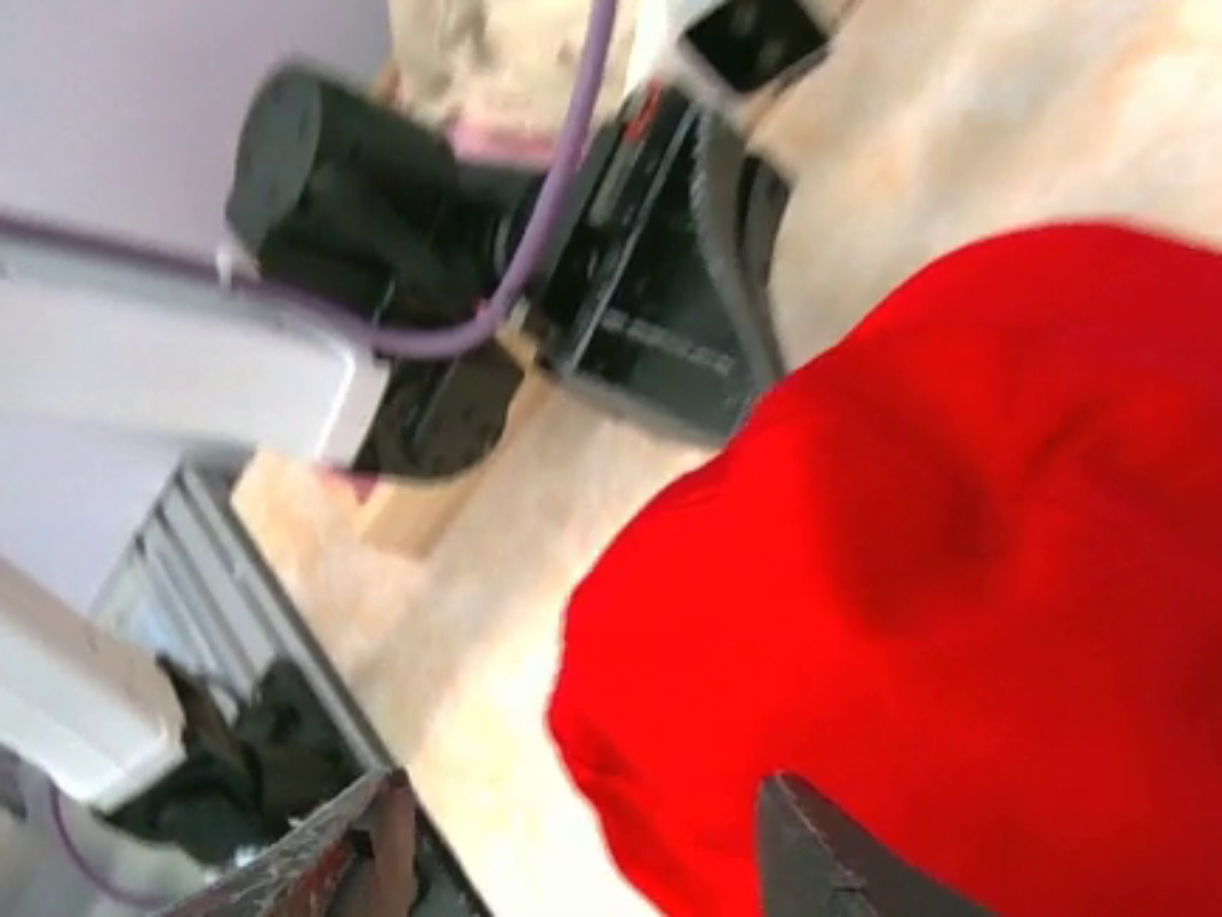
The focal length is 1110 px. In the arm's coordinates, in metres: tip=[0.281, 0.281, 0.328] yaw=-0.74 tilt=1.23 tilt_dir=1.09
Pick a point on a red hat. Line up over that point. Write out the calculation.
Red hat: pixel (1051, 658)
Spot straight below the gripper: (1101, 879)
Error right in the picture ≈ 0.047 m (measured parallel to the ground, though from here the point appears left of the landing spot)
Error up in the picture ≈ 0.023 m
Picture right, in the arm's axes = (cos(yaw), sin(yaw)) = (cos(-0.74), sin(-0.74)) = (0.738, -0.674)
Picture up, in the arm's axes = (-sin(yaw), cos(yaw)) = (0.674, 0.738)
Move = error right · picture right + error up · picture up = 0.047 · (0.738, -0.674) + 0.023 · (0.674, 0.738) = (0.050, -0.015) m
Goal = tip + move = (0.281, 0.281) + (0.050, -0.015) = (0.331, 0.266) m
Distance to move = √(0.050² + (-0.015)²) = 0.052 m
Lined up before the move (within 0.02 m)? 0.052 ≥ 0.02, so no
